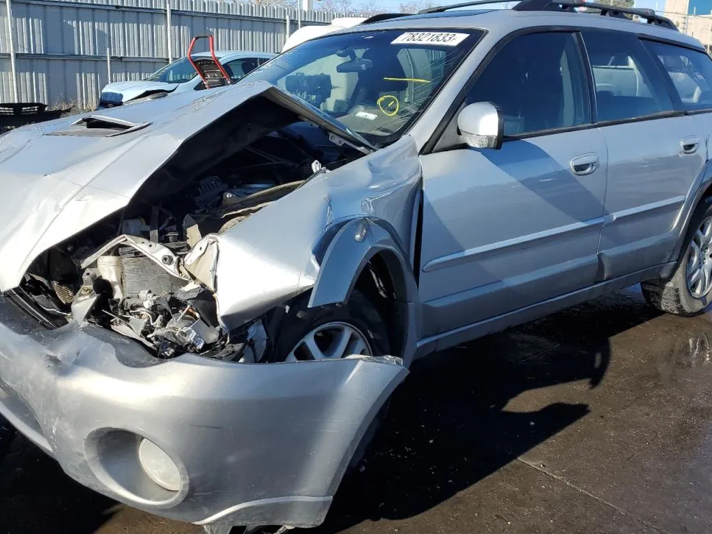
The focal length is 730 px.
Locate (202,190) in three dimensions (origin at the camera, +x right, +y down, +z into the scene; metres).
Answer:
(-0.59, -0.29, 2.77)

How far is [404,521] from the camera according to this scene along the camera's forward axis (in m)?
2.66

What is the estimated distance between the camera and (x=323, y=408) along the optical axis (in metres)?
2.08

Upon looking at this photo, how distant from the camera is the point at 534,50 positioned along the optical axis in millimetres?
3540

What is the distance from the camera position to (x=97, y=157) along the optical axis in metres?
2.48

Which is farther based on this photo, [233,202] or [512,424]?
[512,424]

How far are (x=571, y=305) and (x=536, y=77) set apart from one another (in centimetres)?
118

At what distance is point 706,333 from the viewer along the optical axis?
4.72 meters

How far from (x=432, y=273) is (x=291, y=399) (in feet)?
3.62

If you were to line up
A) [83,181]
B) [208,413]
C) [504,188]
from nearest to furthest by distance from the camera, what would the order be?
[208,413] → [83,181] → [504,188]

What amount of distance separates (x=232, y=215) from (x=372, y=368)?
0.81m

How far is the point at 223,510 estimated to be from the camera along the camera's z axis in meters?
2.07

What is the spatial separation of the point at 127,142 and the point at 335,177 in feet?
2.40

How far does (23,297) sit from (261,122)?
3.40 feet

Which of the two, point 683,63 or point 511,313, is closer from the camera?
point 511,313

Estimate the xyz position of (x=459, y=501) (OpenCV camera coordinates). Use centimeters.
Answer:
(40, 89, 280)

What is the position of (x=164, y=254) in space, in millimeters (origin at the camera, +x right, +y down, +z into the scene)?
(-614, -39, 2323)

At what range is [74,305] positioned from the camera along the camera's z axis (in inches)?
91.0

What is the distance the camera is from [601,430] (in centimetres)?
338

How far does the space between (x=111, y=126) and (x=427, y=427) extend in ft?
6.16

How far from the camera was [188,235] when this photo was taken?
98.2 inches

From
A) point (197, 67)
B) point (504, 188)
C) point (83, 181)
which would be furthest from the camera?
point (197, 67)
